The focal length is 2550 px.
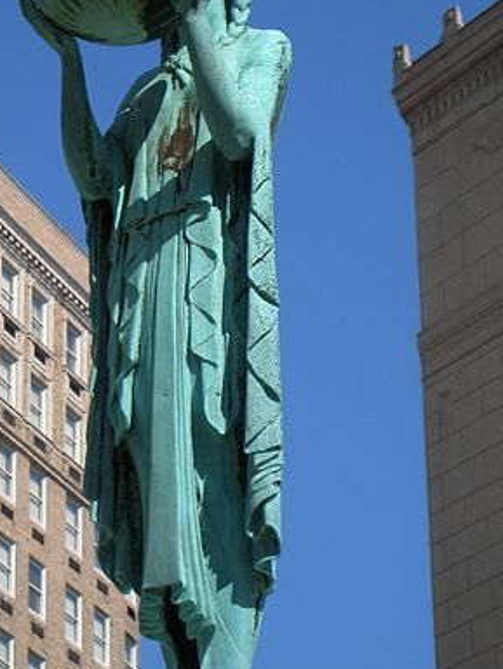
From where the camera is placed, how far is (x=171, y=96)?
1028cm

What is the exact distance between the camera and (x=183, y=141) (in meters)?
10.1

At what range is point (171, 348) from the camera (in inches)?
381

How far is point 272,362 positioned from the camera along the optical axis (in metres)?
9.62

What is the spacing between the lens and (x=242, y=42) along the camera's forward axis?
10298mm

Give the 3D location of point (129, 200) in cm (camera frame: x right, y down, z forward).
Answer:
(-49, -53, 1017)

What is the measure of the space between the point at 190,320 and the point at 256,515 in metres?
0.86

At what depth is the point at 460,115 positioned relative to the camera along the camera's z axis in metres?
58.9

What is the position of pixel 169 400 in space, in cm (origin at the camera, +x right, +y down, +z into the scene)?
(-31, 25, 960)

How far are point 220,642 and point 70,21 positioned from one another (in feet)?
8.79

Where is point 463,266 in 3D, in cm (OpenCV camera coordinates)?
(477, -153, 5750)

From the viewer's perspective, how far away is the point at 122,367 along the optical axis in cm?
980

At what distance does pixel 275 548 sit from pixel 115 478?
32.4 inches

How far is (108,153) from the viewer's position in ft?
34.2

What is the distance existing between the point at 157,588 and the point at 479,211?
48545 millimetres

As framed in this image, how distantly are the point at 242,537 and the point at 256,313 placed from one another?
859 mm

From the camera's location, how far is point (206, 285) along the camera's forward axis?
32.1 ft

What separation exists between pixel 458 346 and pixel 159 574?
48122 mm
